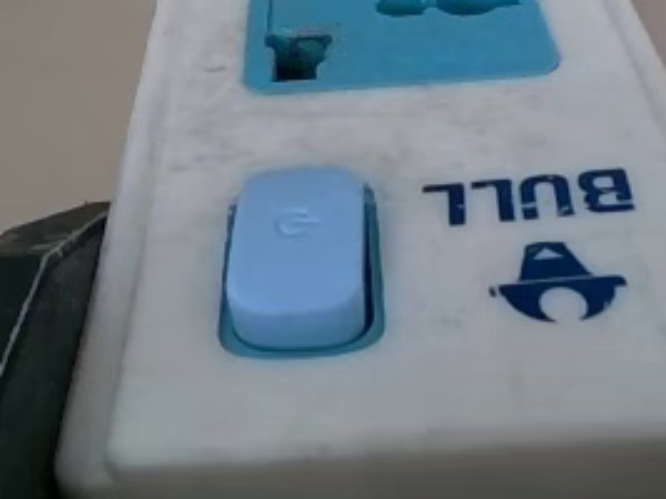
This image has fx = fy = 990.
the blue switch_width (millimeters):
10
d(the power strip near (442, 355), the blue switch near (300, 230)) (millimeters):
14
